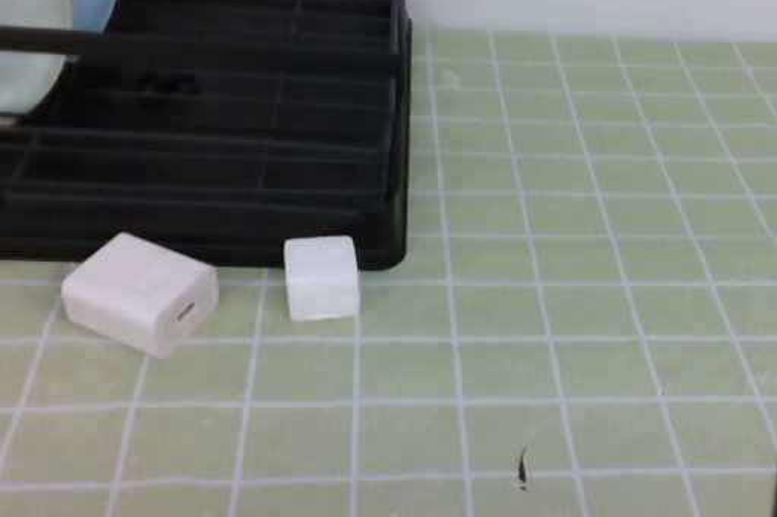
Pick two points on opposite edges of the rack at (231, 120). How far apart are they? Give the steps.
Real span ≈ 15.1 cm
Opposite edges: (65, 55), (409, 58)
Span in the image = √((409 - 65)² + (58 - 55)²) = 344 px
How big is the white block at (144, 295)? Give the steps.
Real span ≈ 6.1 cm
Opposite edges: (78, 269), (202, 319)
Span in the image = √((202 - 78)² + (319 - 269)²) = 134 px
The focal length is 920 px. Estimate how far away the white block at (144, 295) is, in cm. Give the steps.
Distance from the camera = focal length × real span / span in the image = 920 × 6.1 / 134 = 41.9 cm
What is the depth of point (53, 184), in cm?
47.8
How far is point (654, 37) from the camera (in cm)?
73.3
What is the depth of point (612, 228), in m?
0.545
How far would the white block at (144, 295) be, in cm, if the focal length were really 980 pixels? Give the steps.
Distance from the camera = focal length × real span / span in the image = 980 × 6.1 / 134 = 44.6 cm
